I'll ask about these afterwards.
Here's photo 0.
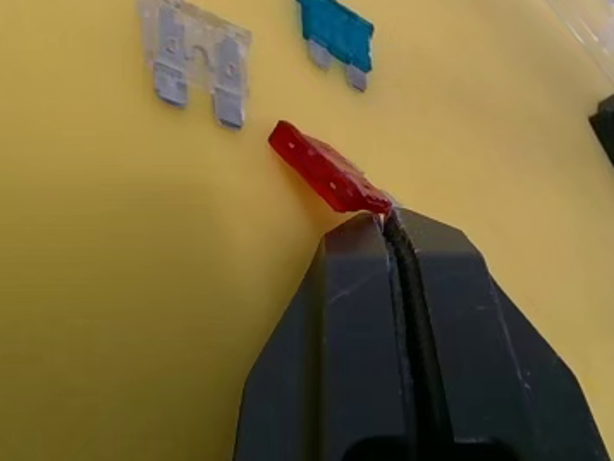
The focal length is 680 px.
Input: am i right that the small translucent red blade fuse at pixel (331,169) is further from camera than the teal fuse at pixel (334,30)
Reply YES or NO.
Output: NO
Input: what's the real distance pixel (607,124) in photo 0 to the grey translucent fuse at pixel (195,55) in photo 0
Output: 214 mm
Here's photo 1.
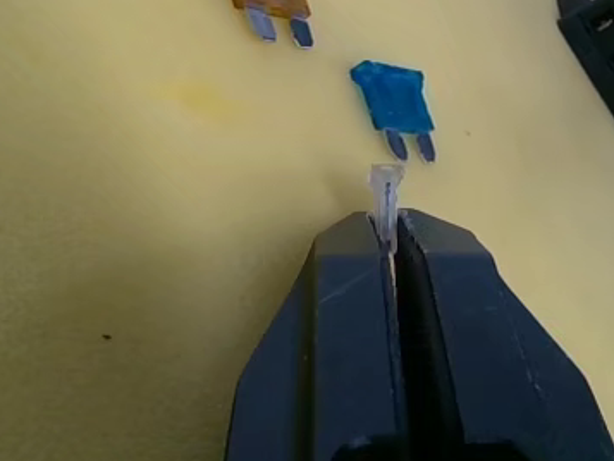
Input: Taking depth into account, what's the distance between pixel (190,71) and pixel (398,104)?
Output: 52 mm
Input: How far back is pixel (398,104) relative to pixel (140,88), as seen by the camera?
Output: 44 mm
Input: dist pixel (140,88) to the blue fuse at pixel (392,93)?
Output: 62 mm
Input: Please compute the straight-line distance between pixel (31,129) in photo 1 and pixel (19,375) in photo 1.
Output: 31 mm
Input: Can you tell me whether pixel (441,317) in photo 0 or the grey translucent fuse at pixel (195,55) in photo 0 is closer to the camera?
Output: Pixel (441,317) in photo 0
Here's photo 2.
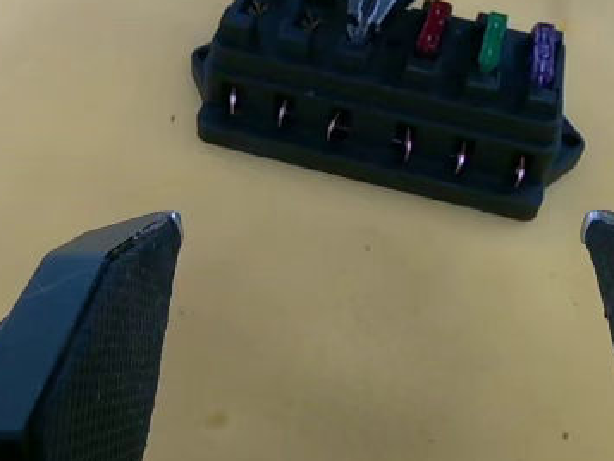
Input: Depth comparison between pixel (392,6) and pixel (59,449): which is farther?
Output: Pixel (392,6)
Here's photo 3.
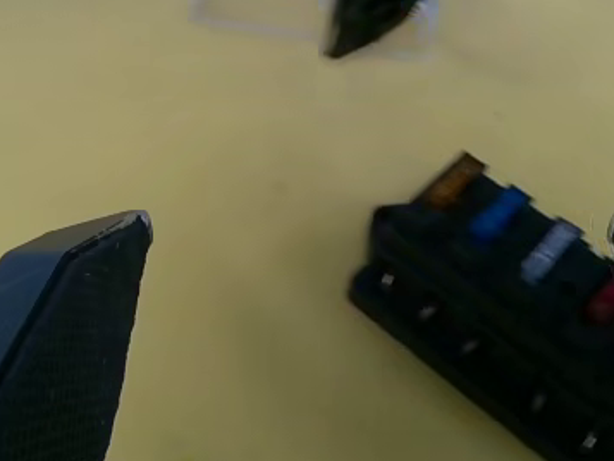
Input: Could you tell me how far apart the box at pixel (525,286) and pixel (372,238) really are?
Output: 46 mm
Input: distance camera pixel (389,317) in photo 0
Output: 69 mm
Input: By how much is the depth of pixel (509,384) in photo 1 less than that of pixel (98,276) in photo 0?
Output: 20 mm
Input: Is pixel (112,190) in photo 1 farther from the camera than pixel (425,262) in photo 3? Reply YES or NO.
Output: NO
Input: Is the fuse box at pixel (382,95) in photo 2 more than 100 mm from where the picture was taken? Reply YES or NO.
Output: YES
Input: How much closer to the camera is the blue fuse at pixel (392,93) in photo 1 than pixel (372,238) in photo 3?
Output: 54 mm
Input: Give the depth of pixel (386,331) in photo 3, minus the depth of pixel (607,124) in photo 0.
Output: -78 mm
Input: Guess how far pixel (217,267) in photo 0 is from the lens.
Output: 97 mm
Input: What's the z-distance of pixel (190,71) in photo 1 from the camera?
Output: 108 mm
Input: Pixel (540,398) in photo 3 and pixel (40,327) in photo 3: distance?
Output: 143 mm
